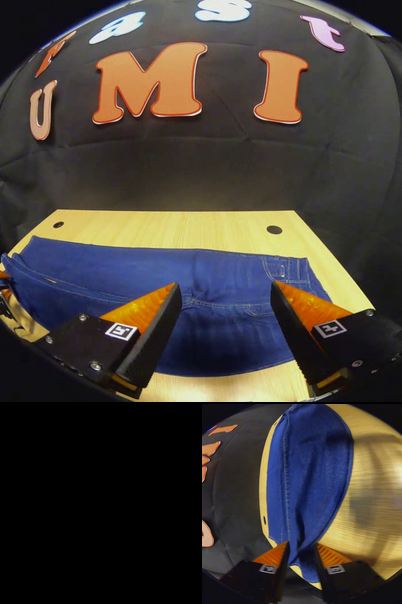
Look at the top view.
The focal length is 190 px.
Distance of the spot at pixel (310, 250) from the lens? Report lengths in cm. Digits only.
43.1

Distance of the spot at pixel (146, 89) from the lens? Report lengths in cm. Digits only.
39.3

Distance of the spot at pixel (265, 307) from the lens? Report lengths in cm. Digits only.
26.5

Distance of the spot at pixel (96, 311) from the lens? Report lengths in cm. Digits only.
23.8

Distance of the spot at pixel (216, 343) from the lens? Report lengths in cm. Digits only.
20.0

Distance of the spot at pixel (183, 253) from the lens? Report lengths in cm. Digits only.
42.4

